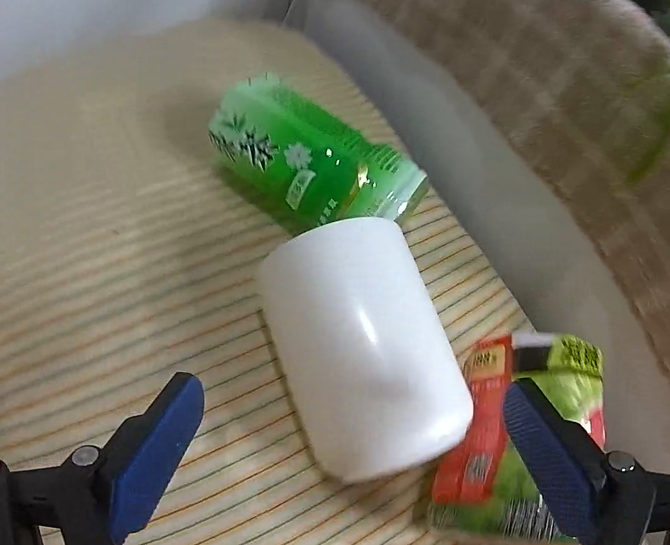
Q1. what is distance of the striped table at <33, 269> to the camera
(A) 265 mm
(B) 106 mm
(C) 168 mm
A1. (C)

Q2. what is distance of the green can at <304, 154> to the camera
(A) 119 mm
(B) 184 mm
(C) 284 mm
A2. (B)

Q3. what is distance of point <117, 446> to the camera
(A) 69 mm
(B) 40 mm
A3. (A)

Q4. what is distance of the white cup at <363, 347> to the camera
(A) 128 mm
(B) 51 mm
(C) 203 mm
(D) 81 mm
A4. (A)

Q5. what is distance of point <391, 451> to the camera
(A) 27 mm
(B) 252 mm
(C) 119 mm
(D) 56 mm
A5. (C)

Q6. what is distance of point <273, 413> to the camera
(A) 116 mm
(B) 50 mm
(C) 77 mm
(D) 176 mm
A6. (D)

